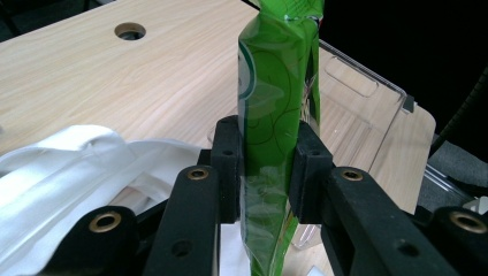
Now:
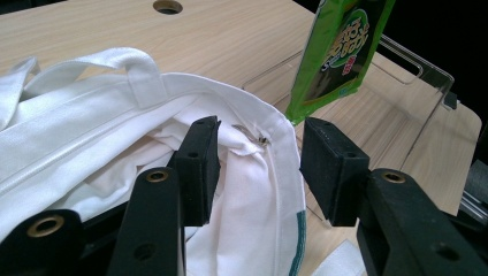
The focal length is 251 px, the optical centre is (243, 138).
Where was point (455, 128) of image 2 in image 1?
[412, 132]
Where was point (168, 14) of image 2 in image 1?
[131, 40]
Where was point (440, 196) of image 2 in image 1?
[399, 202]
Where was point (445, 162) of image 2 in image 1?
[404, 168]
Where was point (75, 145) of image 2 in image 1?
[50, 219]
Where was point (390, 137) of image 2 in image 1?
[354, 149]
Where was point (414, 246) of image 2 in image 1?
on the gripper
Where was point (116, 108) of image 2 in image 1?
[87, 176]
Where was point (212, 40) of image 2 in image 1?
[179, 66]
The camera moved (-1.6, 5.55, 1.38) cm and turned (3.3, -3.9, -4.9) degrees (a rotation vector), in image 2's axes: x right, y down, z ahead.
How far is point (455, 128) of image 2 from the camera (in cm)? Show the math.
Same point in image 1: (412, 132)
Lens distortion: small
With the camera's turn undone = (412, 132) rotated by (-3.3, 3.9, 4.9) degrees = (438, 162)
Shift in y = 162 - 128 = 34 px
Pixels from centre = 162 - 138 = 24 px
Depth = (focal length · move down - pixels from centre · move ahead) / shift = (251 · 5.55 - 24 · 1.38) / 34 = (1393.05 - 33.12) / 34 = 1359.93 / 34 = 40.0 cm
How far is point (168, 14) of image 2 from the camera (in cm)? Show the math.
Same point in image 1: (131, 40)
Lens distortion: small
With the camera's turn undone = (131, 40) rotated by (-3.3, 3.9, 4.9) degrees = (161, 51)
Shift in y = 51 - 14 = 37 px
Pixels from centre = 51 - 138 = -87 px
Depth = (focal length · move down - pixels from centre · move ahead) / shift = (251 · 5.55 - (-87) · 1.38) / 37 = (1393.05 - (-120.06)) / 37 = 1513.11 / 37 = 40.9 cm
